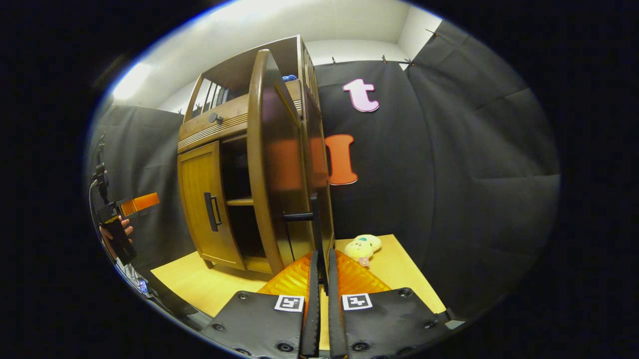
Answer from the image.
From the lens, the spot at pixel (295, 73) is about 16.0 in away.
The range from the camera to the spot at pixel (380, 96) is 19.6 in.
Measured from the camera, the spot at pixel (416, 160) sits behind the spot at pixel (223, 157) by 8.6 in.
